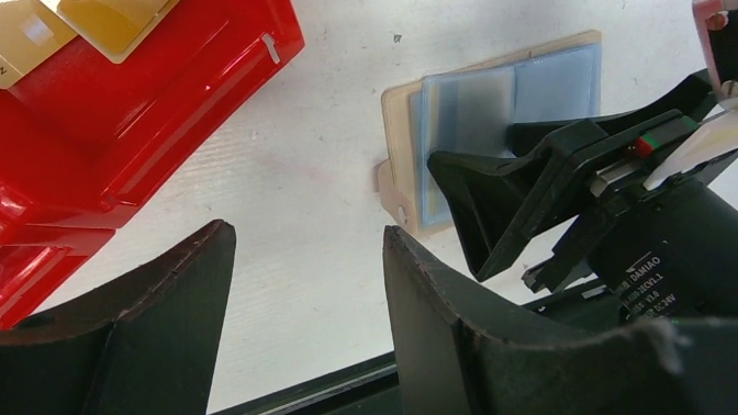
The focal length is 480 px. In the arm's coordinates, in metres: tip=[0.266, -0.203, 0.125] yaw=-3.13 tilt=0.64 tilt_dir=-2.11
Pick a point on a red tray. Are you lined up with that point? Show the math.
Red tray: at (38, 159)
Spot straight below the gripper: (236, 139)
Gap right in the picture ≈ -0.084 m
Gap up in the picture ≈ 0.013 m (measured in the arm's xy plane; from this camera angle, the point appears below the landing spot)
Picture right, in the arm's axes = (cos(yaw), sin(yaw)) = (cos(-3.13), sin(-3.13)) = (-1.000, -0.012)
Picture up, in the arm's axes = (-sin(yaw), cos(yaw)) = (0.012, -1.000)
Move = gap right × picture right + gap up × picture up = -0.084 × (-1.000, -0.012) + 0.013 × (0.012, -1.000) = (0.084, -0.012) m
Goal = tip + move = (0.266, -0.203) + (0.084, -0.012) = (0.350, -0.215) m
Distance to move = √(0.084² + (-0.012)²) = 0.085 m
Lined up (within 0.02 m)? 0.085 ≥ 0.02, so no
